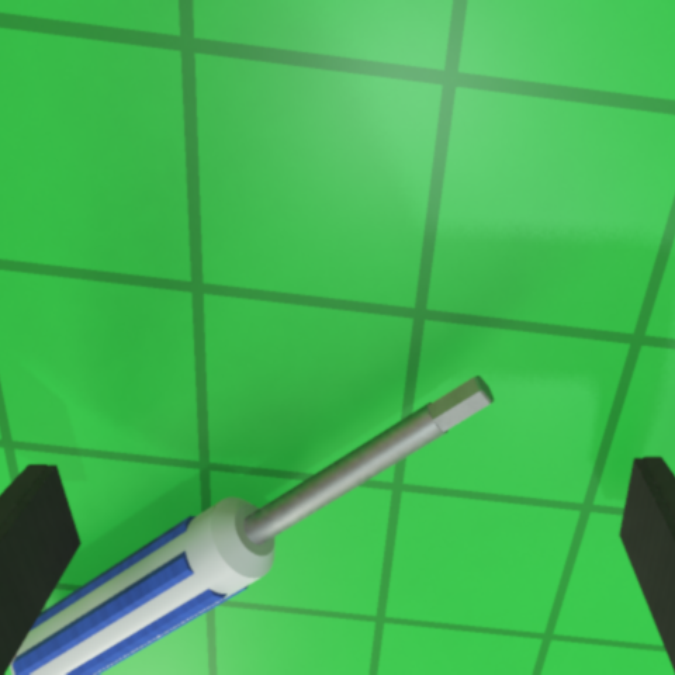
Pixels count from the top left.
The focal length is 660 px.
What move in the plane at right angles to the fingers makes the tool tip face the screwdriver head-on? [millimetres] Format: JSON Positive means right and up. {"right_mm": -25, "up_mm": -8}
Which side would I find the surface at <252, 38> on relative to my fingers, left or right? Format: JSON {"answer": "left"}
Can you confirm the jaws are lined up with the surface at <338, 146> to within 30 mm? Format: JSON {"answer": false}
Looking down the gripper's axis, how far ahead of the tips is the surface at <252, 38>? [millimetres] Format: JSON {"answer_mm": 11}
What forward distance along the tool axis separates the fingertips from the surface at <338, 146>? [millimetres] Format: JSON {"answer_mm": 10}
